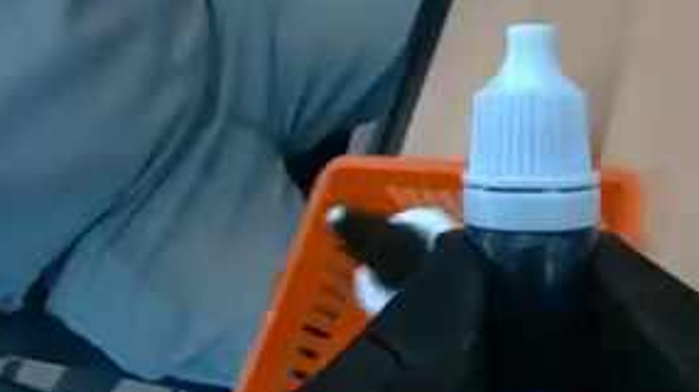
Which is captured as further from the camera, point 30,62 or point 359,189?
point 30,62

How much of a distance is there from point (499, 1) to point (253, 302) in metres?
0.458

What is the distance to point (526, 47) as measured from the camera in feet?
0.318

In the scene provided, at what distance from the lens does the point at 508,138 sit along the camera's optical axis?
0.311 feet

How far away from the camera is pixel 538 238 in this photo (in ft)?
0.303

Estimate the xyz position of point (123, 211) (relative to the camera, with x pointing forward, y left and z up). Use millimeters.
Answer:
(774, 208, -13)

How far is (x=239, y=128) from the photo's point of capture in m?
0.832

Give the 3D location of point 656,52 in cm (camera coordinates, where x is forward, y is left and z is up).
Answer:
(27.7, -11.3, 5.2)

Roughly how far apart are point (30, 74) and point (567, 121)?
2.159ft

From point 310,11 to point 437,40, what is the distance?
52.1cm

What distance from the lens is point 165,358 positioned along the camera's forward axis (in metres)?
0.776

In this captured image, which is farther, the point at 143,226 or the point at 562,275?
the point at 143,226

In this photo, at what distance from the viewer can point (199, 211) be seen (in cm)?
77.1

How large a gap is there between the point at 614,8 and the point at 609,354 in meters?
0.246

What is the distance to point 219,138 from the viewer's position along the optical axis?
814 millimetres

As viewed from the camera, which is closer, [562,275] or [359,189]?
[562,275]

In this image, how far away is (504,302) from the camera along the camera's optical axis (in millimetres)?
93

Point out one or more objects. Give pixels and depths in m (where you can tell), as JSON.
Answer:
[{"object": "small dark dropper bottle", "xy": [533, 184], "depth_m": 0.093}, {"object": "orange bin", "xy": [334, 327]}]
